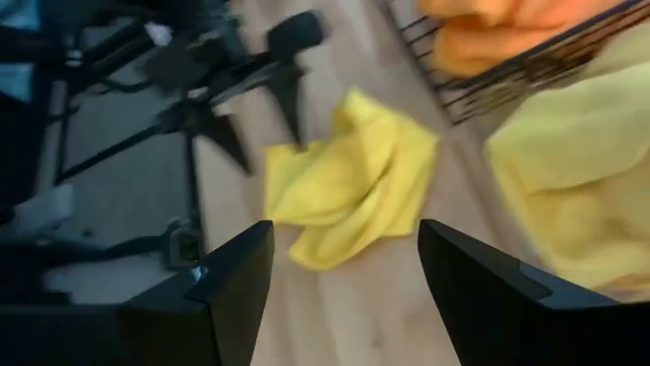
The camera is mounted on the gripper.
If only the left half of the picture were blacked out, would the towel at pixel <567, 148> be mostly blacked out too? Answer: no
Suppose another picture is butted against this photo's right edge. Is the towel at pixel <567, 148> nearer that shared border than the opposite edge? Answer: yes
